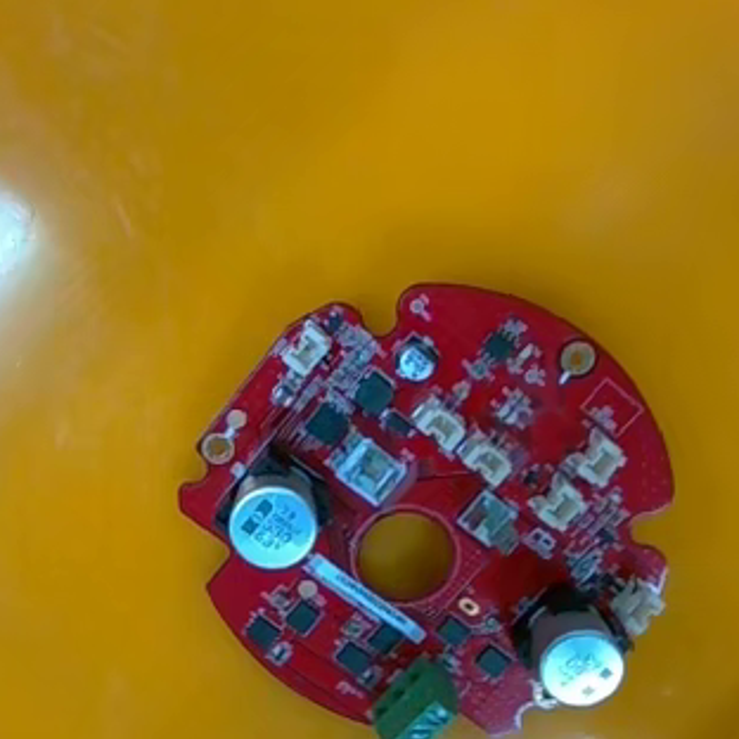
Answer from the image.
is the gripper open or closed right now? Can't tell, no gripper in view
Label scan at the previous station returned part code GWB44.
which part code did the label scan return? GWB44
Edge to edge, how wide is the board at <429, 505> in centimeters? 9.2 cm.
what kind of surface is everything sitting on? A shiny yellow-orange surface
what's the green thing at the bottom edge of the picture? It's a green terminal block style connector.
